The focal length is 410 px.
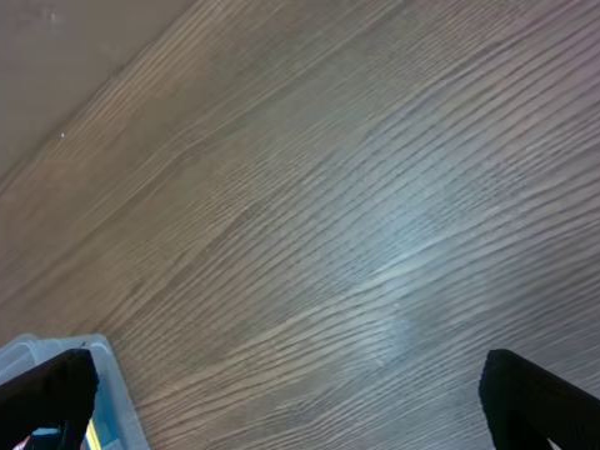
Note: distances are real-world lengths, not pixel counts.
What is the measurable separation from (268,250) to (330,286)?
7.3cm

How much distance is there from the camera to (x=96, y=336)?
47.4 cm

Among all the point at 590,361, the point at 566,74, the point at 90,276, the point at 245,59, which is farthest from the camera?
the point at 90,276

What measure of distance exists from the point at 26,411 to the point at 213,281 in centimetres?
36.3

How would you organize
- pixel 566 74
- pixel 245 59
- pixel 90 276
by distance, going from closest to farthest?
pixel 566 74 < pixel 245 59 < pixel 90 276

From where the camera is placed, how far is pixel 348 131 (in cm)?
39.2

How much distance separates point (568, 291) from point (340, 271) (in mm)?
180

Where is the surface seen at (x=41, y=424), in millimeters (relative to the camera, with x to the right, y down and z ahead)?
(-49, 38, 75)

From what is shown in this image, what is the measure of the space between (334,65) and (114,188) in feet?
0.980

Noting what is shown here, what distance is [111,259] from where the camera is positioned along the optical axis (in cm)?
48.0

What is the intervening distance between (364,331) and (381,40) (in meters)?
0.274

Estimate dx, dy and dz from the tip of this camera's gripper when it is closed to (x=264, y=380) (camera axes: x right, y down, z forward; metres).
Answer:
(-0.031, 0.119, 0.305)

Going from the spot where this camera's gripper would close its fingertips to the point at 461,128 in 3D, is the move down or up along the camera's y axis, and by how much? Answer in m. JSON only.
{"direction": "up", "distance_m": 0.119}

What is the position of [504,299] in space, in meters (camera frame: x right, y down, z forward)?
(0.165, 0.060, 0.334)

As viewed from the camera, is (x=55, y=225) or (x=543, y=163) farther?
(x=55, y=225)

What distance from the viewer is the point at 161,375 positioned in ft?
1.449

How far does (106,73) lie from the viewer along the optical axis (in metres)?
0.499

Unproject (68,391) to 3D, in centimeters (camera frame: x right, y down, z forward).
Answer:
(-4.8, 3.5, 8.2)

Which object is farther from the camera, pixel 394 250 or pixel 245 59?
pixel 245 59

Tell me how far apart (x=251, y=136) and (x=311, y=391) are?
0.262 meters

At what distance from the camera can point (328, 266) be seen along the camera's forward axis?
1.270ft

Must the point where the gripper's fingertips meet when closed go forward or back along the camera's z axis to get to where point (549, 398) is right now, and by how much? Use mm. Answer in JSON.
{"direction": "back", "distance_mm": 22}

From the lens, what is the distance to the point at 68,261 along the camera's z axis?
0.506 meters

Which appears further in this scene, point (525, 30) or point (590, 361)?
point (525, 30)

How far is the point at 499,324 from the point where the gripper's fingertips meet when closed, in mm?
294

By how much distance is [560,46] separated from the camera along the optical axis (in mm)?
335

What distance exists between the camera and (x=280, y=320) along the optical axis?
1.310ft
